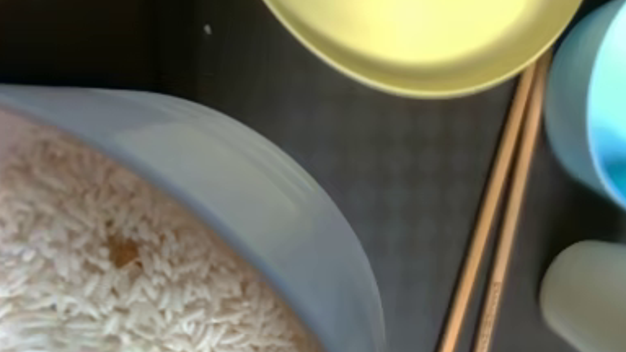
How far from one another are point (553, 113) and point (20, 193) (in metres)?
0.23

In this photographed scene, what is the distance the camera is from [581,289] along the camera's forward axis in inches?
10.12

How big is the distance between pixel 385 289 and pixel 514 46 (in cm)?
13.5

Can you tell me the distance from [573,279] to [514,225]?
4.2 cm

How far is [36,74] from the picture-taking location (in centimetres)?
21.0

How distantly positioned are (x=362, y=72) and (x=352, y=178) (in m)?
0.05

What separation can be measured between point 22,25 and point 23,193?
4.56 inches

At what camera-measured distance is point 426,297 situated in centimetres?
26.9

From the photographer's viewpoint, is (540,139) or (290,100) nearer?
(290,100)

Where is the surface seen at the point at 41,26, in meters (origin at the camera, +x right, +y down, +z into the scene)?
(-0.098, -0.054, 0.209)

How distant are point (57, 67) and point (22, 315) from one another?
0.12 metres

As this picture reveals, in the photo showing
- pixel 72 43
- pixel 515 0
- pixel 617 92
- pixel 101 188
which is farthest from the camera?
pixel 617 92

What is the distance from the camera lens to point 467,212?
269mm

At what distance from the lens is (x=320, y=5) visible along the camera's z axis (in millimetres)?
234

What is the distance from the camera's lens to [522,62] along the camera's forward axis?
0.24 metres

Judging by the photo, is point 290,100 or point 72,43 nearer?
point 72,43

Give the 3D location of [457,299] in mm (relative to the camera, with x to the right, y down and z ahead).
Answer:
(77, 65, 272)

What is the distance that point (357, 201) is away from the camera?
0.25 meters

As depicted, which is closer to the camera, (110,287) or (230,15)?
(110,287)

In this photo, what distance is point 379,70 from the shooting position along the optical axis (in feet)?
0.79

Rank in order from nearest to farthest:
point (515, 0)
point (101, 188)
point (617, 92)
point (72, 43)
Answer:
point (101, 188) → point (72, 43) → point (515, 0) → point (617, 92)

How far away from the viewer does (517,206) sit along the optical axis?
0.27 m

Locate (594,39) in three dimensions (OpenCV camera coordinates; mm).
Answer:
(129, -63, 233)
